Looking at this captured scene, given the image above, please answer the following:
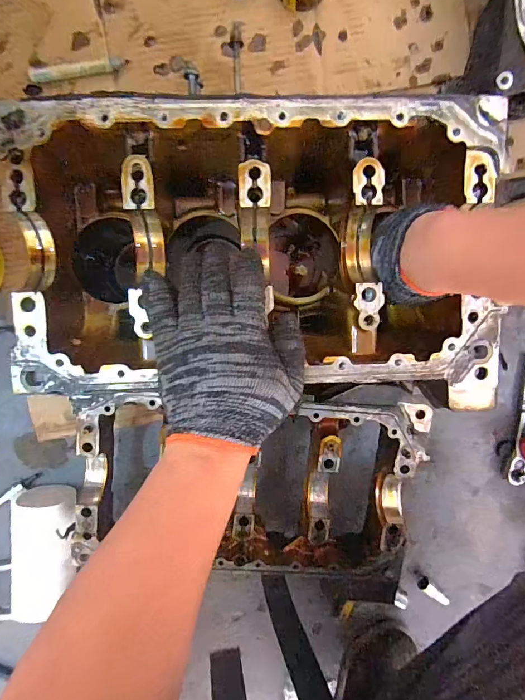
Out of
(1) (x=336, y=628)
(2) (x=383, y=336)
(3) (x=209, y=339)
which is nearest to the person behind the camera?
(3) (x=209, y=339)

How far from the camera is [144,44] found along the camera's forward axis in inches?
19.51

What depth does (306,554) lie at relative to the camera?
20.56 inches

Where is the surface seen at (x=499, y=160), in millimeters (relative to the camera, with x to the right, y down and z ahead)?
(194, -156, 321)

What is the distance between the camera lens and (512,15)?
42.4cm

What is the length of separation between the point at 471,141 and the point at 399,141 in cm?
5.9

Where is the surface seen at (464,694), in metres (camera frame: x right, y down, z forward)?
(0.204, 0.348, 0.406)

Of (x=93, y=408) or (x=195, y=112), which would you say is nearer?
(x=195, y=112)

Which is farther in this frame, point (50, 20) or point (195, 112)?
point (50, 20)

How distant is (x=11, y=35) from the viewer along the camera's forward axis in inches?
18.97

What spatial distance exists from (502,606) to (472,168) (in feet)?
1.459

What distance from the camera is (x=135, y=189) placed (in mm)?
311

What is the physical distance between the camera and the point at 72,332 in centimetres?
37.2

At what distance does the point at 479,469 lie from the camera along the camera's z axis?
0.625m

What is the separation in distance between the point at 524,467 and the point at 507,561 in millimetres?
194

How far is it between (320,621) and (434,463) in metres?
0.313

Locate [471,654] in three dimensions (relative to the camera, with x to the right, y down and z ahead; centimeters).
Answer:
(22.1, 32.2, 42.3)

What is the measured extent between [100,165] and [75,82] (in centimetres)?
21.7

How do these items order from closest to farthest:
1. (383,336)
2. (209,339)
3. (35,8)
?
1. (209,339)
2. (383,336)
3. (35,8)

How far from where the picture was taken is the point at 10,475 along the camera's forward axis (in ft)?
1.854

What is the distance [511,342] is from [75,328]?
1.958ft

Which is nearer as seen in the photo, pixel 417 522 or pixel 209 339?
pixel 209 339

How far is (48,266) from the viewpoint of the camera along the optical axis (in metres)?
0.343
